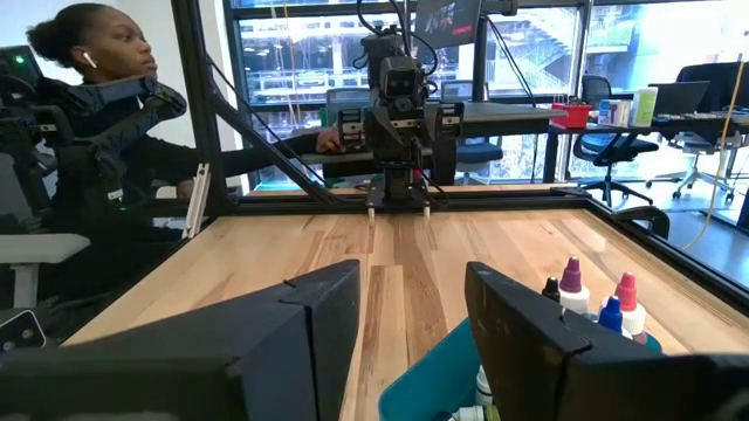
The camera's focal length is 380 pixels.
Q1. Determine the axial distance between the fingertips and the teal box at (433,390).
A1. Around 11.4 centimeters.

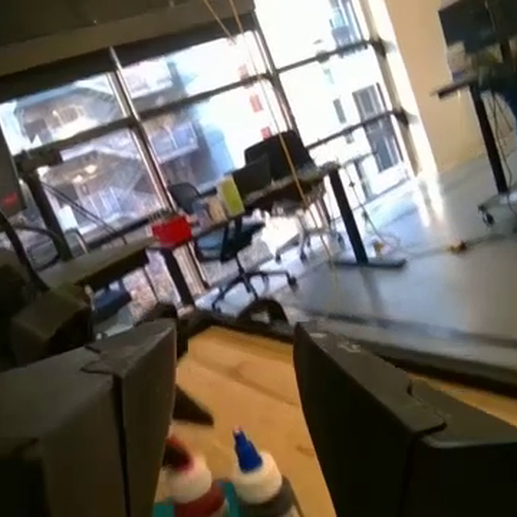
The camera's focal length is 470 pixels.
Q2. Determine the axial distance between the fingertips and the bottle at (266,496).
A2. Around 10.6 centimeters.

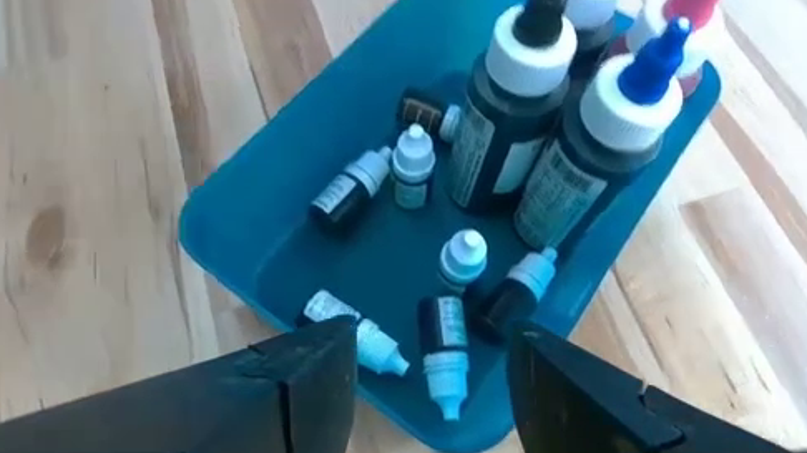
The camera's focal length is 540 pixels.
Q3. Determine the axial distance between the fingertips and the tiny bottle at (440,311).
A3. Around 9.5 centimeters.

